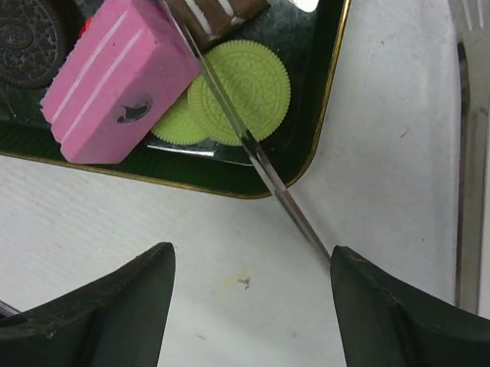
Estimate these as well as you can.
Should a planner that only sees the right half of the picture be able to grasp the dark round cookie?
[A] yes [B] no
[B] no

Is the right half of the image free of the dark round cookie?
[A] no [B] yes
[B] yes

